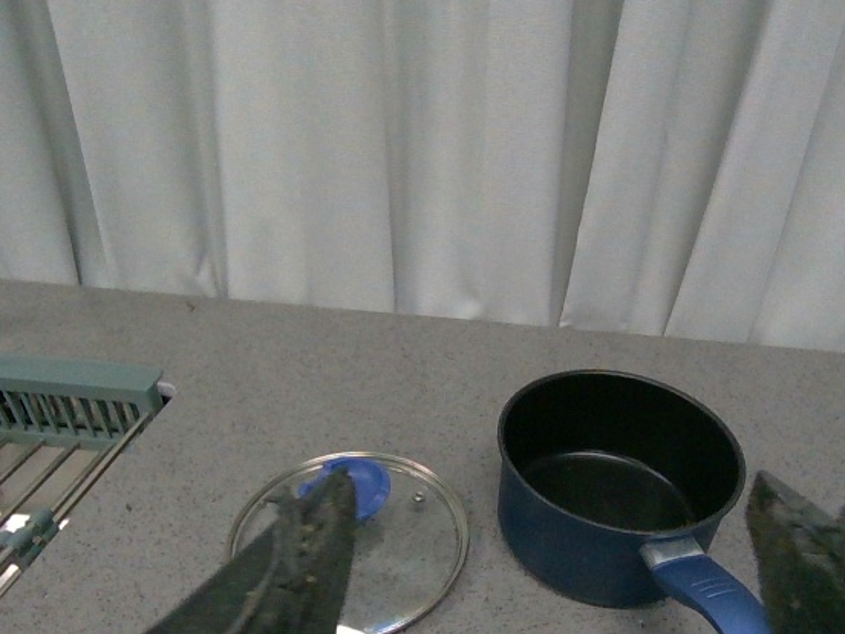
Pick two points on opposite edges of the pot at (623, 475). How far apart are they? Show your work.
True size ≈ 13.7 cm
Opposite edges: (631, 606), (735, 439)
Apparent size = √((735 - 631)² + (606 - 439)²) = 197 px
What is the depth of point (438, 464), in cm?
51.6
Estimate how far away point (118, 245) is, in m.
0.708
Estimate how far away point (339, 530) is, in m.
0.088
